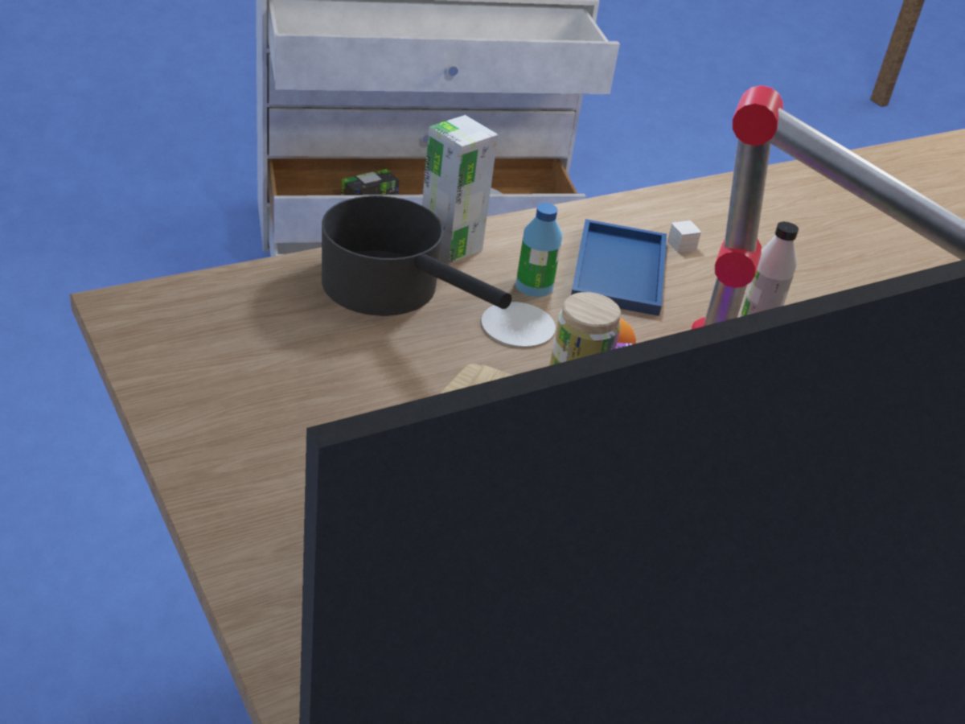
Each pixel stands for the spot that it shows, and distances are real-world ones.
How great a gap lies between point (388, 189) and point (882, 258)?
5.074 feet

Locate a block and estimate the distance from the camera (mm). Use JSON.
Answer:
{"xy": [683, 236], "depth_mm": 1810}

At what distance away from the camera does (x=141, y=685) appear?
6.689 ft

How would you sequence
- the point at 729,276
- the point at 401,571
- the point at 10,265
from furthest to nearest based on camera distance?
1. the point at 10,265
2. the point at 729,276
3. the point at 401,571

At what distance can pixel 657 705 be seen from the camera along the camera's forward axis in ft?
3.75

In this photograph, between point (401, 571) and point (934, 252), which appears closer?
point (401, 571)

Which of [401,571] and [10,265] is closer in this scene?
[401,571]

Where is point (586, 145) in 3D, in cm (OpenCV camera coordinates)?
(35.2, -73.3, 390.3)

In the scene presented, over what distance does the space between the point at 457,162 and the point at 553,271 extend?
8.22 inches

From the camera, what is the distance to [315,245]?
10.498 ft

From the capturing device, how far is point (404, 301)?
1.60 m

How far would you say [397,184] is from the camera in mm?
3113

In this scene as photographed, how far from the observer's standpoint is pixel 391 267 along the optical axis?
1554mm

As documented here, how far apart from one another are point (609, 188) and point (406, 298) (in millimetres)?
2193

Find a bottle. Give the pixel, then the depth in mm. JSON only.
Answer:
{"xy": [539, 252], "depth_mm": 1639}

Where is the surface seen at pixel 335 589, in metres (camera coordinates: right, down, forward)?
(-0.100, 0.154, 0.785)

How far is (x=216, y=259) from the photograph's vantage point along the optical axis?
10.226 ft

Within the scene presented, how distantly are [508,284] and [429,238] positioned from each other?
135 millimetres

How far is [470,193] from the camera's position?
5.497 ft
